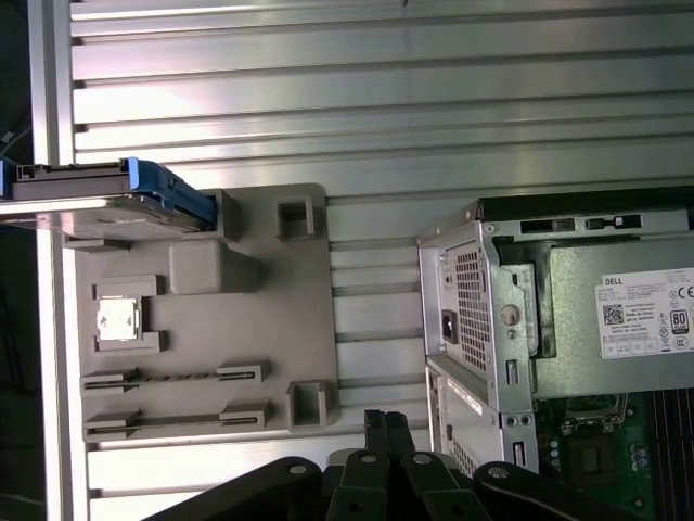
sensor-to-spot at 472,215 distance ... 0.214 m
the slatted aluminium table at 380,86 depth from viewpoint ... 0.380 m
lens-to-power supply at 619,315 distance ... 0.217 m
the disk at 119,192 camera distance ... 0.220 m
estimated depth of the grey fixture plate at 194,326 ... 0.363 m
range the power supply at 619,315 to the grey fixture plate at 194,326 ... 0.307 m
